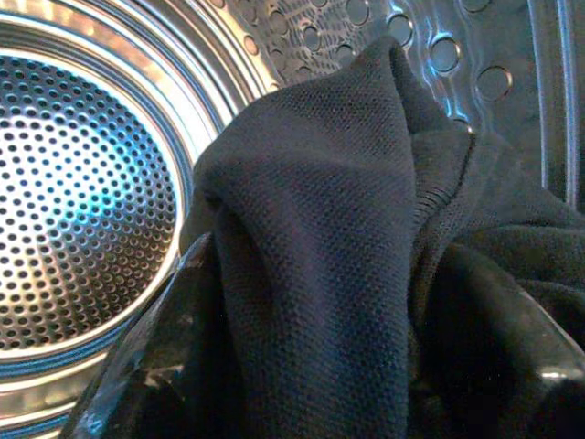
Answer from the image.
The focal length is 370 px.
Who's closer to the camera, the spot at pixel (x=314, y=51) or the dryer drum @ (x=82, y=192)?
the spot at pixel (x=314, y=51)
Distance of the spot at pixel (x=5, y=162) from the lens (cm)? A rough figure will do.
38cm
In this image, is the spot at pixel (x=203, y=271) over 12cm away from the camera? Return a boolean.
false
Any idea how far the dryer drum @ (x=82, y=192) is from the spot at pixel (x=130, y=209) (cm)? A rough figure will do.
5cm
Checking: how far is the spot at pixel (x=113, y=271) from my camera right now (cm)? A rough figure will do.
43cm
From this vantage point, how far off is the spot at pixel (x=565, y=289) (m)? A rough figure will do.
0.07m
